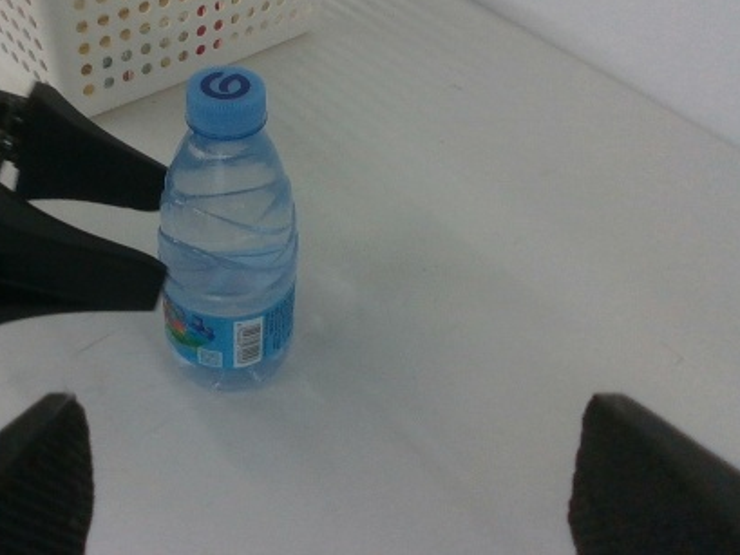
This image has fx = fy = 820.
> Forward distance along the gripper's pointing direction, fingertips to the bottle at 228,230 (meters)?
Approx. 0.210 m.
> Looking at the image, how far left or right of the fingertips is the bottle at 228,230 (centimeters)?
3.4 cm to the left.
